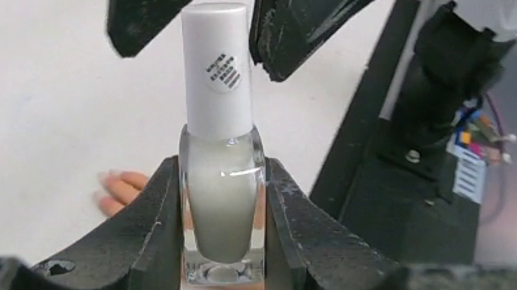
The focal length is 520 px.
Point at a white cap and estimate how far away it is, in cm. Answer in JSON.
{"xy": [215, 29], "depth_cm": 11.5}
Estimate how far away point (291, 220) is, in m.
0.100
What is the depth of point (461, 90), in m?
0.523
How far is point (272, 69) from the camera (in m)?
0.122
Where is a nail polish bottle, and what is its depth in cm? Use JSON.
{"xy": [220, 148], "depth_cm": 13.1}
